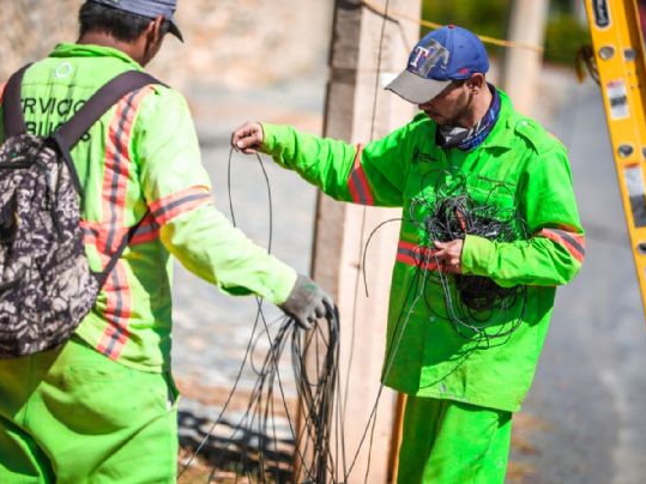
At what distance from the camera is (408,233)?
22.4 feet

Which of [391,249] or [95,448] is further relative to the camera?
[391,249]

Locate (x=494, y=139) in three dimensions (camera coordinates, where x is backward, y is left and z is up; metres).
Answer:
(-6.51, -0.53, 0.31)

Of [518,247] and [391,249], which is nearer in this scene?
[518,247]

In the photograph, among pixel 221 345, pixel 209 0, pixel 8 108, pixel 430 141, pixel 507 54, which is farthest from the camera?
pixel 209 0

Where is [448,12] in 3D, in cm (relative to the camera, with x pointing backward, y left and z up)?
(-6866, -407, 743)

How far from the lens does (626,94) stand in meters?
7.69

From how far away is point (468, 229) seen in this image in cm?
652

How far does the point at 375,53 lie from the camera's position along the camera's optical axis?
8.44m

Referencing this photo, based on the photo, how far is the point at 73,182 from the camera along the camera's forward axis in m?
5.38

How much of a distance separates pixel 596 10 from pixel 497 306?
156 centimetres

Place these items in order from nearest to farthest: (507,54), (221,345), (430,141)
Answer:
(430,141) < (221,345) < (507,54)

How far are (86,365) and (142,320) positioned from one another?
0.67ft

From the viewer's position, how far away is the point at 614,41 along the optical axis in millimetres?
7657

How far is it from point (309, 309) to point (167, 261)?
43cm

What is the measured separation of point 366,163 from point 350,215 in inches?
59.0

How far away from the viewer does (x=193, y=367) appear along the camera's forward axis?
1280cm

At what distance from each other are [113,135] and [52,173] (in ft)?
0.65

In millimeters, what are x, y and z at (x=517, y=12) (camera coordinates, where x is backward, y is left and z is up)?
(-23767, -2174, 2571)

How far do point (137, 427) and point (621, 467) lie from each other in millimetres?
6673

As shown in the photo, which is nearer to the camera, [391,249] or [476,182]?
[476,182]

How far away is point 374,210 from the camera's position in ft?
28.9

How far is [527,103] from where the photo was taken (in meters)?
25.6
